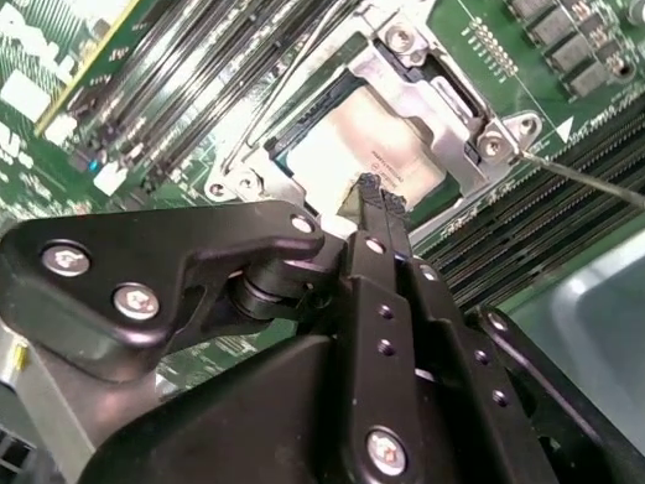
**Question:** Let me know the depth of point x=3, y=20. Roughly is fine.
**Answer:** That's 153 millimetres.

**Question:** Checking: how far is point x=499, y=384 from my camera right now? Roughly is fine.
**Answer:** Looks like 86 millimetres.

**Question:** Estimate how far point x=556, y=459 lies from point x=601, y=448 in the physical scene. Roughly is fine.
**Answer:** Somewhere around 11 millimetres.

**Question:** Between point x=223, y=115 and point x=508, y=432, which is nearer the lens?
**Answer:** I'd say point x=508, y=432.

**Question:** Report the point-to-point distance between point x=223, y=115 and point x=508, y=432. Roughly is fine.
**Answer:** 129 millimetres or so.

